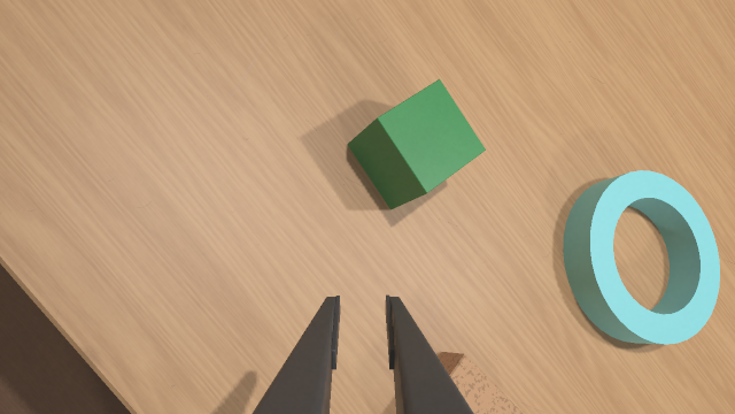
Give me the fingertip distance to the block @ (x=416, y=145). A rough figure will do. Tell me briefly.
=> It's 124 mm.
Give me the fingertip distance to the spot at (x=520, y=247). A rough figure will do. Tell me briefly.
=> It's 198 mm.
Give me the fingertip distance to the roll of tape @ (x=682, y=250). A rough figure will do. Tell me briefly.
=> It's 302 mm.
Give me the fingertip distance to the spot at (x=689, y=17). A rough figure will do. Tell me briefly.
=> It's 428 mm.
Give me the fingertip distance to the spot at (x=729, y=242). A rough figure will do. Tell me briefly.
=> It's 370 mm.
